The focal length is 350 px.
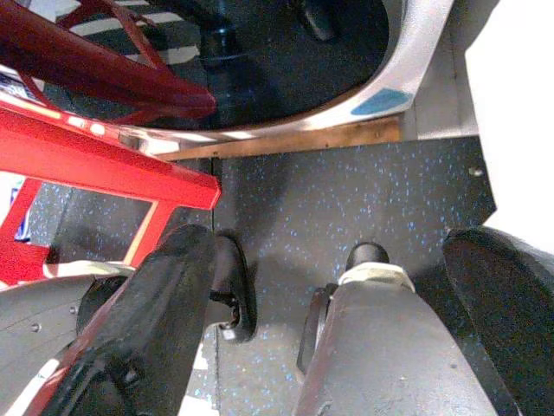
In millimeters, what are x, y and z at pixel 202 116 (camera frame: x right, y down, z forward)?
(-141, -166, 656)

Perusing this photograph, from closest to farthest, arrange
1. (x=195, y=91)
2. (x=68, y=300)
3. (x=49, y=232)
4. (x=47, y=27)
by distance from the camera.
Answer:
1. (x=68, y=300)
2. (x=47, y=27)
3. (x=195, y=91)
4. (x=49, y=232)

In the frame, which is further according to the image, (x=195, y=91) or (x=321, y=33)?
(x=195, y=91)

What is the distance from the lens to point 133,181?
0.52m

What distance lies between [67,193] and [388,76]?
2.373 ft

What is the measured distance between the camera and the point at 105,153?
0.47 meters

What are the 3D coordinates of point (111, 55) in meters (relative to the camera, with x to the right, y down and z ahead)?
(-0.231, -0.208, 0.481)

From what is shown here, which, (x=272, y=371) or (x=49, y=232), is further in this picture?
(x=49, y=232)

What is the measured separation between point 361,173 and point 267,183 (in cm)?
17.3

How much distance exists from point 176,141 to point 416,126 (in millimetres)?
557

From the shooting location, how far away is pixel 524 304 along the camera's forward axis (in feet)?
0.23

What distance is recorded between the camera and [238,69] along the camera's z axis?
0.62 m

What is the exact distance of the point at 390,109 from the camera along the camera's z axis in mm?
656

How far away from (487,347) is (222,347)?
2.120 ft

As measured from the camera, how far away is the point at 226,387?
0.66m

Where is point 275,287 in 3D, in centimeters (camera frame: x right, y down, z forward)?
(-0.4, 15.1, 63.9)

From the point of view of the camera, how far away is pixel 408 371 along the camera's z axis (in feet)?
0.39

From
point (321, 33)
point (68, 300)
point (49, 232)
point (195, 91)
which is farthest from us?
point (49, 232)

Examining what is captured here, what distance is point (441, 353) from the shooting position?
0.439 feet

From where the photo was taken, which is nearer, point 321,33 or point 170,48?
point 321,33

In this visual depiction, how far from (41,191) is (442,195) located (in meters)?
0.86

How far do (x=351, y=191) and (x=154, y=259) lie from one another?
56.3 cm

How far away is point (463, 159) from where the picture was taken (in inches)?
22.58
